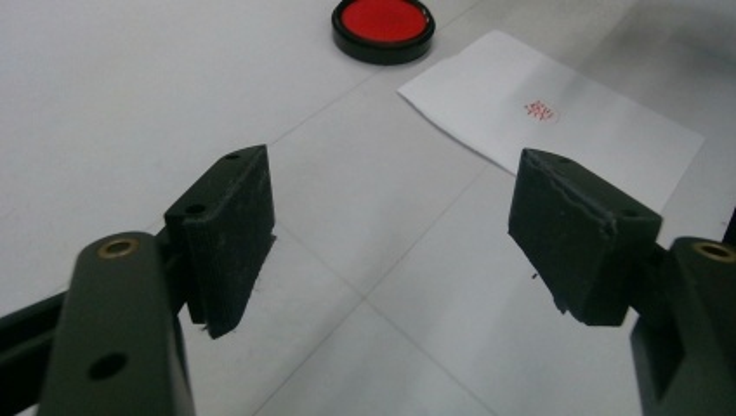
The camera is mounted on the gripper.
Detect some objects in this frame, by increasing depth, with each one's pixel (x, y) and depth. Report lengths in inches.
1. white paper sheet: [500, 97]; 9.1 in
2. red ink pad: [374, 32]; 9.5 in

